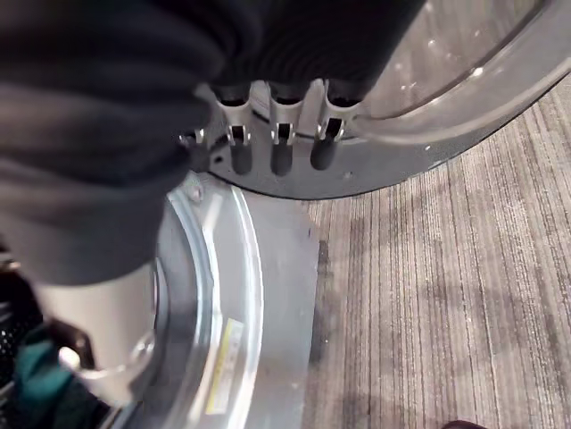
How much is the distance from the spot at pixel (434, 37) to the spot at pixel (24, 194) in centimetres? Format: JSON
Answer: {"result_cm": 21.5}
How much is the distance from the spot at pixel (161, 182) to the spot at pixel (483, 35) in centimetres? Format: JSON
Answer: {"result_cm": 21.0}
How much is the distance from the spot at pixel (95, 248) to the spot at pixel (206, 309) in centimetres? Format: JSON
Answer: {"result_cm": 22.5}
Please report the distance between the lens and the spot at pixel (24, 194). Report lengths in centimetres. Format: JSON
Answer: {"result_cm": 5.8}
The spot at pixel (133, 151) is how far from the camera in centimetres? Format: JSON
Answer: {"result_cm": 5.7}
